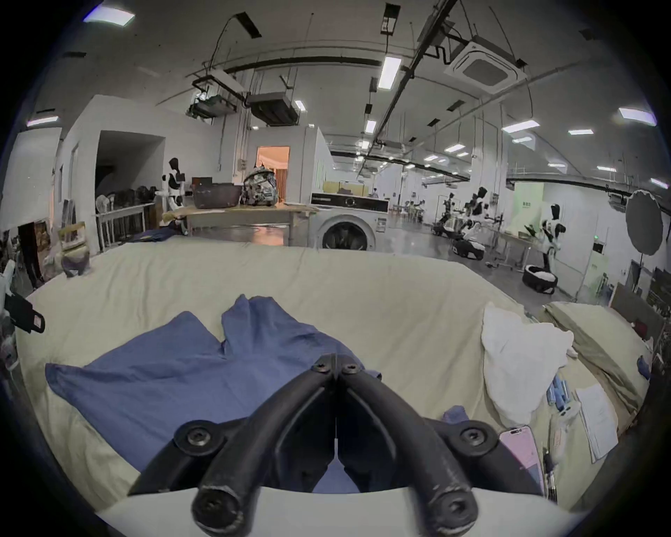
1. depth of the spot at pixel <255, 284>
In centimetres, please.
54.9
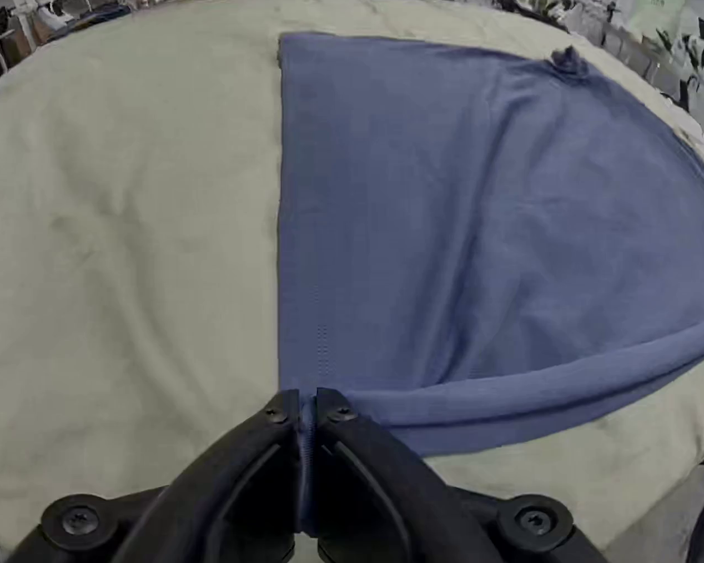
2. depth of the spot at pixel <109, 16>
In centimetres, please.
46.2
